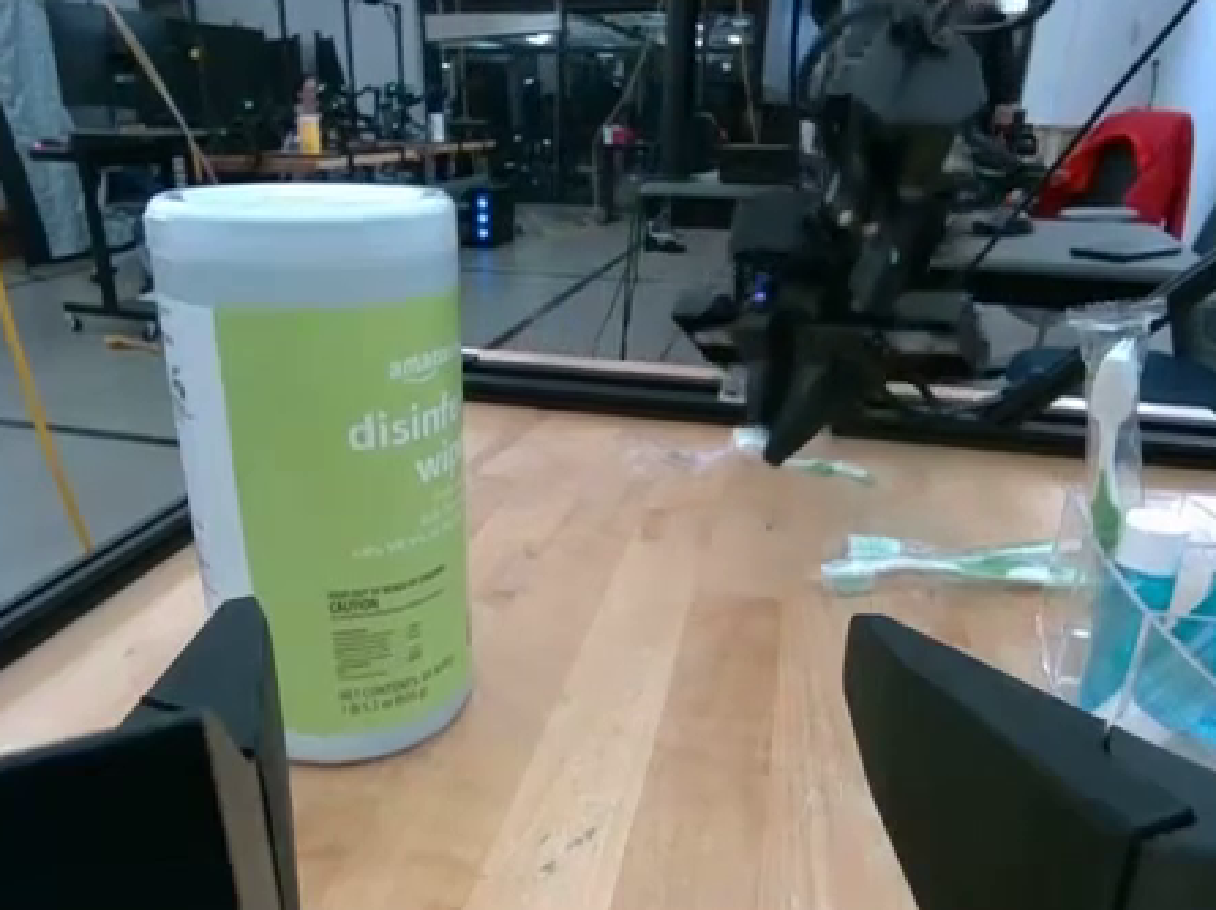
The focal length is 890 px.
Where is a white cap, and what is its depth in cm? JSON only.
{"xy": [1154, 535], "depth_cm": 33.8}
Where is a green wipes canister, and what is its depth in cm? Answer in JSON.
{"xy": [304, 268], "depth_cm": 27.1}
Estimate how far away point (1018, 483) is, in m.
0.634
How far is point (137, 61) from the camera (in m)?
3.649
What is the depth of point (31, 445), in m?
2.964
